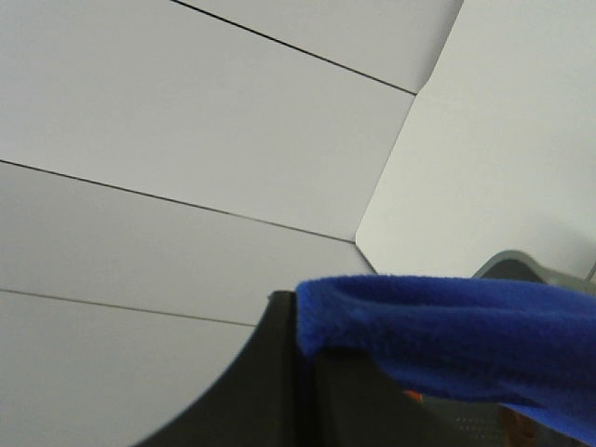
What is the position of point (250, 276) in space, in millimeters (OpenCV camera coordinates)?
(-102, 165, 1036)

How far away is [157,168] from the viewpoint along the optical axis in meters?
1.054

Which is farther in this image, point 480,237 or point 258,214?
point 258,214

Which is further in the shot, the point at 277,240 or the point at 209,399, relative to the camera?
the point at 277,240

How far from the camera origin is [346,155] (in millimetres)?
1168

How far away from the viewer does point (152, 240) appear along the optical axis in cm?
100.2

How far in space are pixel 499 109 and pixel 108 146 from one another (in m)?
0.802

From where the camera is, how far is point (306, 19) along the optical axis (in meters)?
1.016

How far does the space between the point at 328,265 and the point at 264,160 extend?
0.310 metres

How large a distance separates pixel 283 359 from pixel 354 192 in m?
1.143

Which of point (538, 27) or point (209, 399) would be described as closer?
point (209, 399)

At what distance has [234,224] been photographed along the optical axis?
114.3 cm

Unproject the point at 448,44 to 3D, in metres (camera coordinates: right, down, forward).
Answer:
(0.347, -0.363, 1.058)

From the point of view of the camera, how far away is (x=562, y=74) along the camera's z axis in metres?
0.740

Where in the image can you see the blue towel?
[447, 326]

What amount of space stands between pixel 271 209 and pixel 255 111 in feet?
0.832

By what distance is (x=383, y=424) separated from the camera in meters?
0.063

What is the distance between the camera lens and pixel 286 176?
3.766 feet
